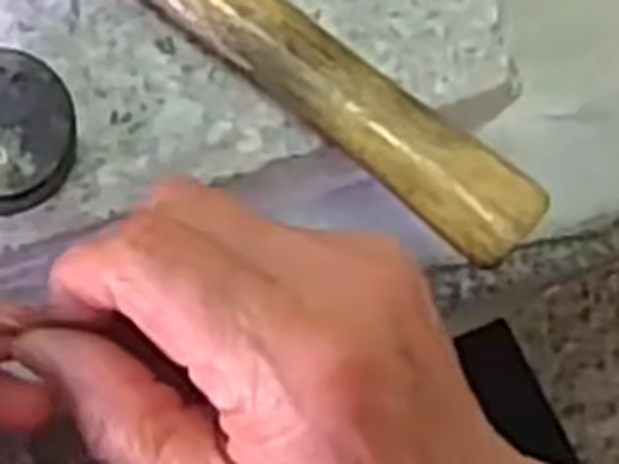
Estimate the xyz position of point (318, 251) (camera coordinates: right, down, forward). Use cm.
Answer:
(0.1, 0.4, 26.5)

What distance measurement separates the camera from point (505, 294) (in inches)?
16.18

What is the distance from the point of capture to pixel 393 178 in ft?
1.10

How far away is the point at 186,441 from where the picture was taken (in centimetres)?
26.8

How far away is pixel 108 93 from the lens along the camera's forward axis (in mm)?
339

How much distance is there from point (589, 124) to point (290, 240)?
0.20 m

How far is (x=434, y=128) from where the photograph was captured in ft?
1.10

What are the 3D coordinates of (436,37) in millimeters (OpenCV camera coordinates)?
(32, -51, 356)

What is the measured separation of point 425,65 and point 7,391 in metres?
0.14

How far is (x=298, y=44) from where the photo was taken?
334 millimetres

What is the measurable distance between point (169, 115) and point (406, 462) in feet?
0.40

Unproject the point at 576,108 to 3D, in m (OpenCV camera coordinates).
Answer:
(0.083, -0.039, 0.439)

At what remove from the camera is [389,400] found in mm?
256

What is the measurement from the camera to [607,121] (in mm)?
439

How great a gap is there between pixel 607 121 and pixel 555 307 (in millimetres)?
601

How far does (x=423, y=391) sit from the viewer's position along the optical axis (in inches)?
10.35
